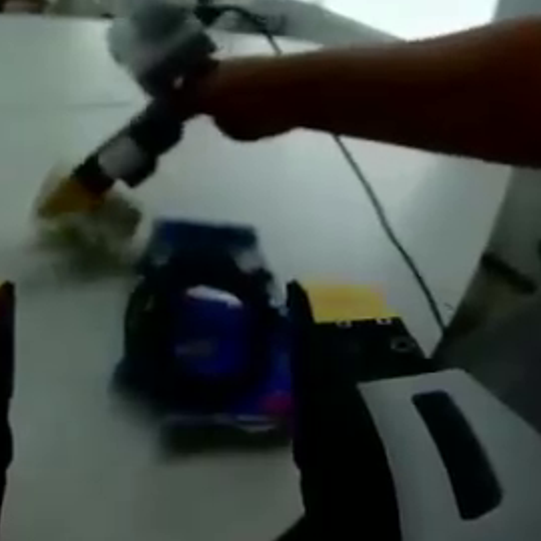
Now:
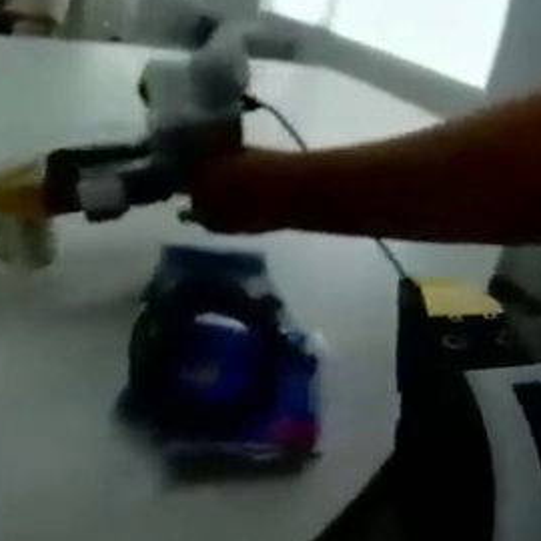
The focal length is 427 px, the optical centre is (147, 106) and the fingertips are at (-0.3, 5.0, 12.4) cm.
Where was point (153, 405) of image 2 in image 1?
[149, 379]
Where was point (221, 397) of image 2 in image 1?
[216, 371]
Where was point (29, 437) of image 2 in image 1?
[29, 411]
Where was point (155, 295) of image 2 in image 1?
[149, 269]
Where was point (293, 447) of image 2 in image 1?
[284, 420]
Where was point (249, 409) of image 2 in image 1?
[243, 383]
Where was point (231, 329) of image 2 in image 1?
[225, 303]
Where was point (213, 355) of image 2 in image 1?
[207, 330]
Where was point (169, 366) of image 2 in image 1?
[165, 341]
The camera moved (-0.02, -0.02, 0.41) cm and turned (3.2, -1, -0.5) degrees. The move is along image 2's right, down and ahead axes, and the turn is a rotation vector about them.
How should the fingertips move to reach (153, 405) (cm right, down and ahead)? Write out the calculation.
Match in image 1: (149, 379)
Lens distortion: too large to triangulate
Depth by eye ≈ 20.3 cm
Right of the camera ≈ 0.3 cm
Down from the camera ≈ 17.4 cm
From the fingertips = (right, down, depth) − fingertips = (0.3, 17.4, 20.3) − (-0.3, 5.0, 12.4) = (0.6, 12.4, 7.9) cm
If I closed now, would that point be between the fingertips? no
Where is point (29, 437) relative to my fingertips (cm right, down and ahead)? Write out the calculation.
Match in image 1: (29, 411)
Lens distortion: too large to triangulate
Depth by eye ≈ 18.4 cm
Right of the camera ≈ -6.9 cm
Down from the camera ≈ 19.2 cm
From the fingertips = (right, down, depth) − fingertips = (-6.9, 19.2, 18.4) − (-0.3, 5.0, 12.4) = (-6.6, 14.2, 6.0) cm
If I closed now, would that point be between the fingertips? no
